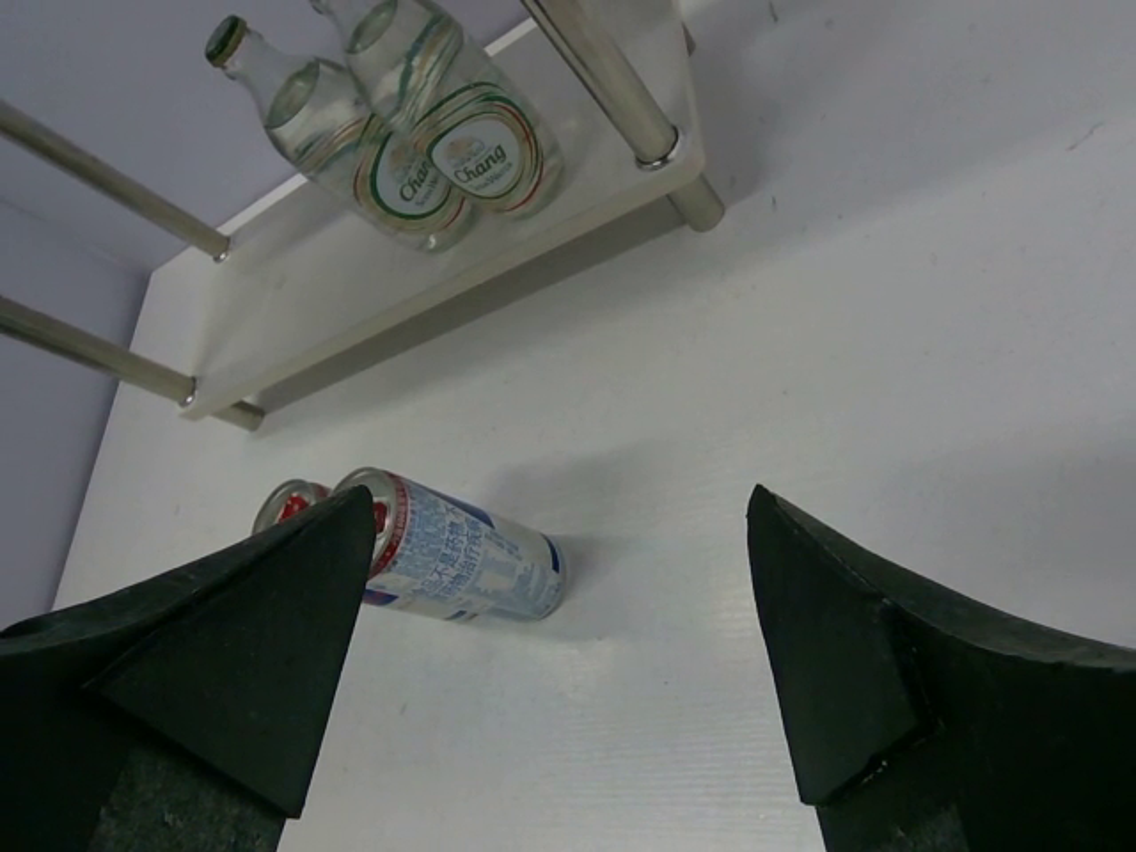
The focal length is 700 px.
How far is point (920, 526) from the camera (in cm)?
30.5
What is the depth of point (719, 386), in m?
0.387
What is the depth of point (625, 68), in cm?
33.7
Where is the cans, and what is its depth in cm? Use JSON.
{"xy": [453, 551], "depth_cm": 32.2}
